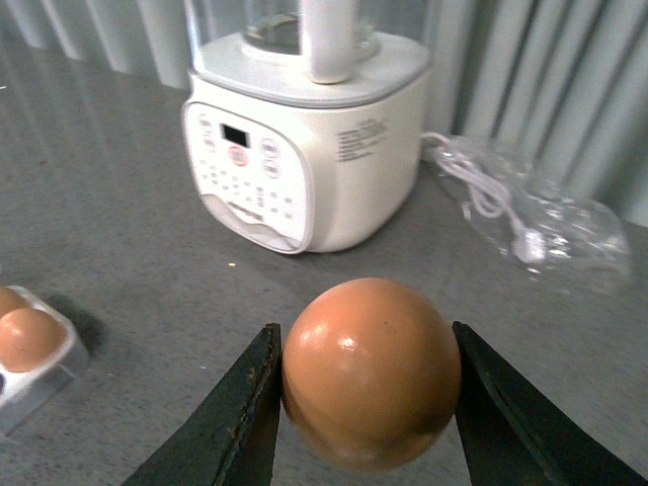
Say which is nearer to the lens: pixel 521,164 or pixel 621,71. pixel 621,71
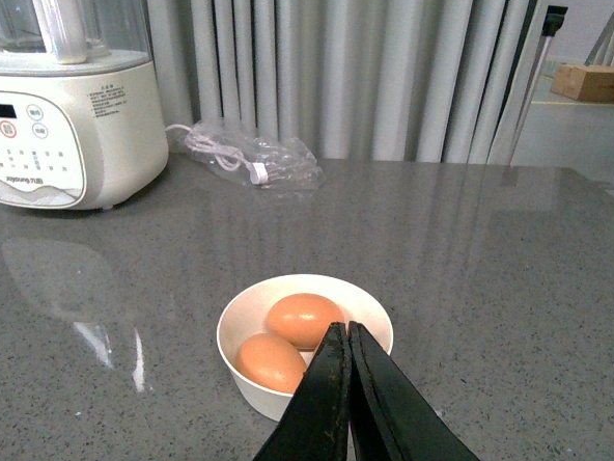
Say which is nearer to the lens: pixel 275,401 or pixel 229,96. pixel 275,401
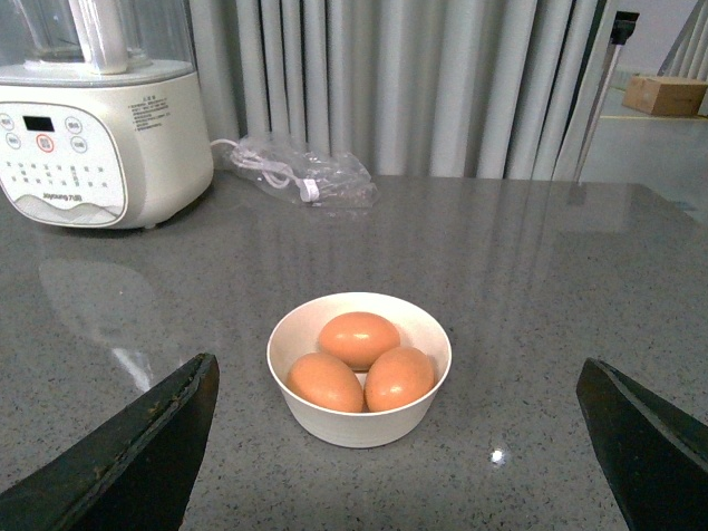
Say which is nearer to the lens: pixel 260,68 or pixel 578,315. pixel 578,315
